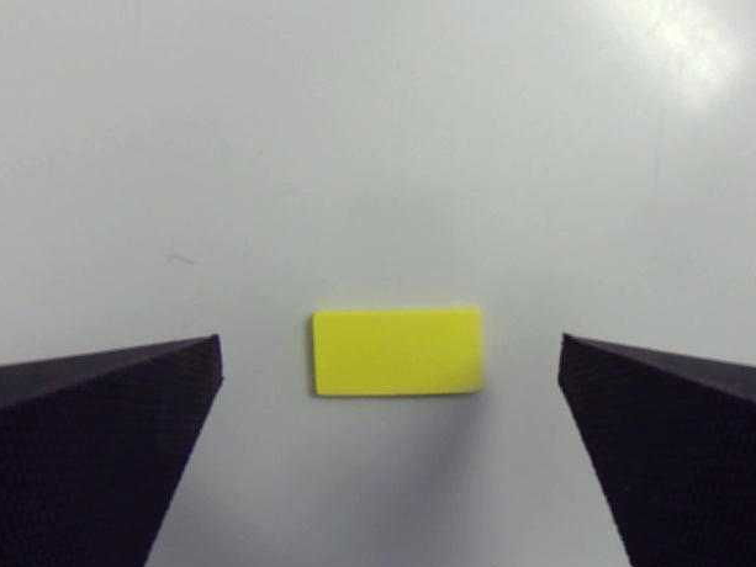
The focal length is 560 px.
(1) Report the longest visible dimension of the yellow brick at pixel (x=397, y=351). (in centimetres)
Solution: 4.3cm.
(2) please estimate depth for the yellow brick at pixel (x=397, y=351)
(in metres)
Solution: 0.136m.
